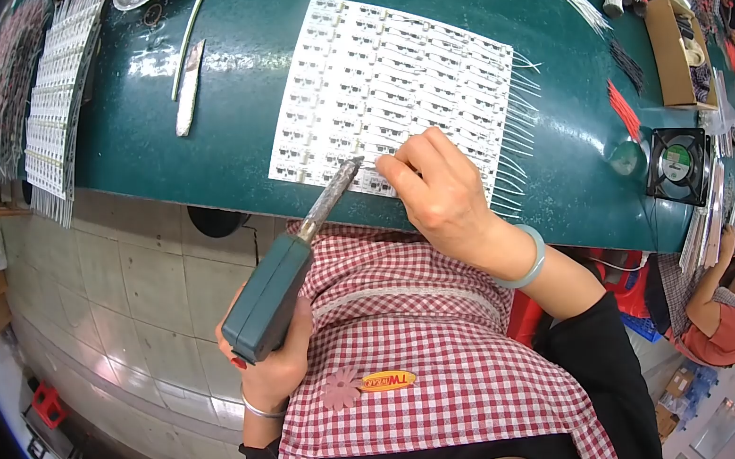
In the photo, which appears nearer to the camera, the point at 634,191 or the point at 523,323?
the point at 634,191

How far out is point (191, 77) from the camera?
0.762 feet

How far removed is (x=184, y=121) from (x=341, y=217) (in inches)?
7.62

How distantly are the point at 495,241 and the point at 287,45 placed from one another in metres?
0.279

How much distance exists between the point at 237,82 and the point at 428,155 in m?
0.203

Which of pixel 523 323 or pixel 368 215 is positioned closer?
pixel 368 215

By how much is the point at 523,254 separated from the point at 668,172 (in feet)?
1.124

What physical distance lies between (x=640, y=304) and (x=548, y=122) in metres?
1.087

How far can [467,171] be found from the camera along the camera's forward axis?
215mm

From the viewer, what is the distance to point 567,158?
0.295 meters

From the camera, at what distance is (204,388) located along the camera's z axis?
3.813 feet

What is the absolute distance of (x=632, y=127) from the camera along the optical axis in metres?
0.286

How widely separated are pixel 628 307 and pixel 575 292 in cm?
104.1

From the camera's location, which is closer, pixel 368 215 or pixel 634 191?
pixel 368 215

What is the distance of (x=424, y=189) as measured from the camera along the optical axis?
8.50 inches

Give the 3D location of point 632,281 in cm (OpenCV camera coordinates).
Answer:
(149.6, 33.5, 113.0)

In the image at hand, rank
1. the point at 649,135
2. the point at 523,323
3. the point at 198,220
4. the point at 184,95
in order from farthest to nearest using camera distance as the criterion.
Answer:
the point at 198,220 > the point at 523,323 > the point at 649,135 > the point at 184,95

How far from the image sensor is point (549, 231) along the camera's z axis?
313 mm

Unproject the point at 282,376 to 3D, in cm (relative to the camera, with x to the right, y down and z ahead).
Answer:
(-7.2, 12.0, 20.9)

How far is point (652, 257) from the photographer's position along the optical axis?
2.184 ft

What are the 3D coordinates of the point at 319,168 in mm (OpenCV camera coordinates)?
(-47, -58, 272)

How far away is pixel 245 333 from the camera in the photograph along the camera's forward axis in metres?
0.155

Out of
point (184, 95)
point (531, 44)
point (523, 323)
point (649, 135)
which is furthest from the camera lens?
point (523, 323)
